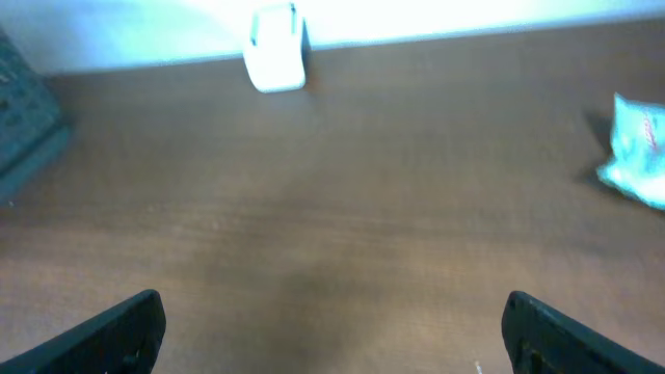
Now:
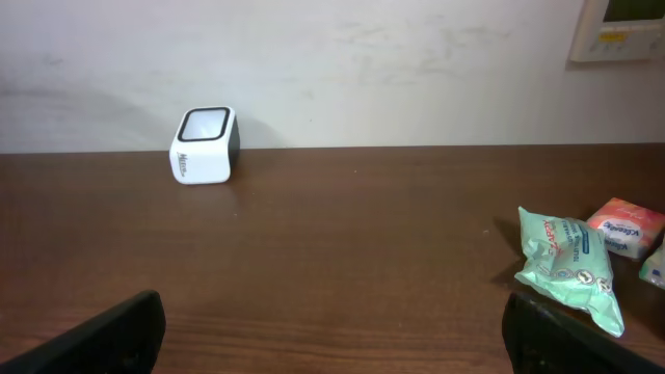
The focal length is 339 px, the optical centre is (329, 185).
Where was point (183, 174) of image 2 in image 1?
[260, 80]
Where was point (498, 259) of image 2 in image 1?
[580, 154]
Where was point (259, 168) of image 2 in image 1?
[330, 70]
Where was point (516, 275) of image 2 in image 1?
[599, 175]
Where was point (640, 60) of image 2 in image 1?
out of view
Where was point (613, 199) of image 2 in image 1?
out of view
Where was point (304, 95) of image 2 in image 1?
out of view
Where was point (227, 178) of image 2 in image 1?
[302, 82]
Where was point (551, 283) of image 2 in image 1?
[638, 183]
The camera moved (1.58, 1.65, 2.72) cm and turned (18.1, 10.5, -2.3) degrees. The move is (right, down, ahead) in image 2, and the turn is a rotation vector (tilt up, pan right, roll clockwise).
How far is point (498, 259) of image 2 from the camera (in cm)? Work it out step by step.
In image 1: (580, 154)
Lens distortion: small
With the camera's turn undone = (580, 154) rotated by (-18.1, -10.5, 2.3) degrees = (498, 268)
Disparity in y = 268 - 259 = 9 px, too small to triangulate
Depth ≈ 35.5 cm
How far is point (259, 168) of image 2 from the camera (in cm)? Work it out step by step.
In image 1: (330, 70)
Lens distortion: small
With the camera's turn undone = (330, 70) rotated by (-18.1, -10.5, 2.3) degrees = (271, 180)
Disparity in x = 271 - 259 = 12 px
Pixels from centre = 271 - 329 = -58 px
Depth = (focal length * move right - pixels from centre * move ahead) / disparity = (339 * 1.58 - (-58) * 2.72) / 12 = (535.62 - (-157.76)) / 12 = 693.38 / 12 = 57.8 cm
